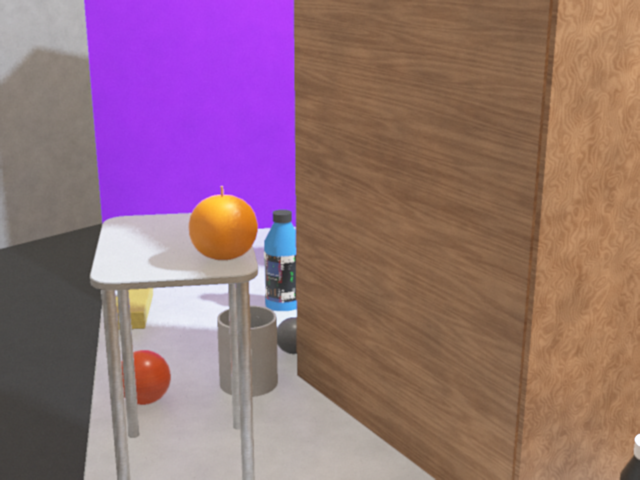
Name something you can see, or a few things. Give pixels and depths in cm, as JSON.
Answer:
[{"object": "bottle", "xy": [280, 263], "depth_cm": 134.8}]

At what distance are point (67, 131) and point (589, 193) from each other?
3.96 m

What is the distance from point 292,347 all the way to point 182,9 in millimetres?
715

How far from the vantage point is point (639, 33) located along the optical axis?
0.76 metres

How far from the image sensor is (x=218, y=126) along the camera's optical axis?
1682 mm

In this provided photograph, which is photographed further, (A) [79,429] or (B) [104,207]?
(A) [79,429]

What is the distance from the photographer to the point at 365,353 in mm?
1023

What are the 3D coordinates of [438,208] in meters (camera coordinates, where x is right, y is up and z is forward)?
(0.115, 0.031, 0.865)

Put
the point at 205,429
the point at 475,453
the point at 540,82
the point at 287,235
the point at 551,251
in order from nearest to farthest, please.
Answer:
1. the point at 540,82
2. the point at 551,251
3. the point at 475,453
4. the point at 205,429
5. the point at 287,235

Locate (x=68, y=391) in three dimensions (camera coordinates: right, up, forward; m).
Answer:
(-0.832, -0.501, 2.951)

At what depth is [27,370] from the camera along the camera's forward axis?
10.151ft

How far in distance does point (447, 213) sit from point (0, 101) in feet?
12.14

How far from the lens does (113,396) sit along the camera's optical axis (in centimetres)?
83.3

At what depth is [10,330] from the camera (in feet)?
11.18

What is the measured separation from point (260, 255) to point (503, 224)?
0.87 m

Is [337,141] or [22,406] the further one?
[22,406]

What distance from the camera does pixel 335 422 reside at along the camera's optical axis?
41.75 inches

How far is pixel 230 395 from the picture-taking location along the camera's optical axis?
1.12 metres
